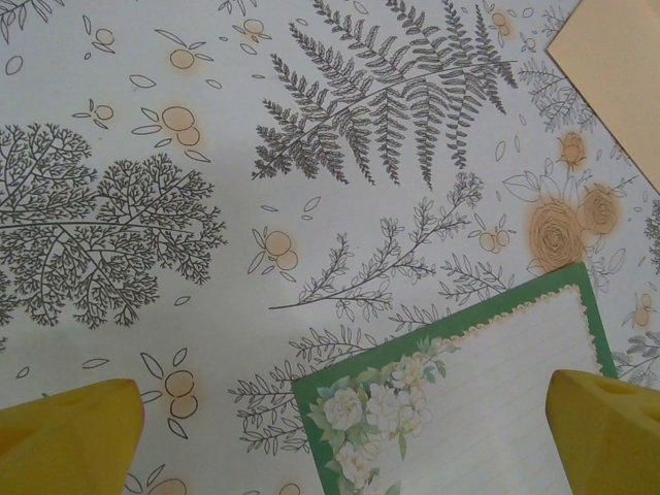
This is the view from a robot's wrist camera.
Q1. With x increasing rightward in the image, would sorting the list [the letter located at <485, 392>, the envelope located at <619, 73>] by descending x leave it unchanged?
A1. No.

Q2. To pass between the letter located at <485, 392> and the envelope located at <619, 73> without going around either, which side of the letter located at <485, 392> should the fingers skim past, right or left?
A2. Right.

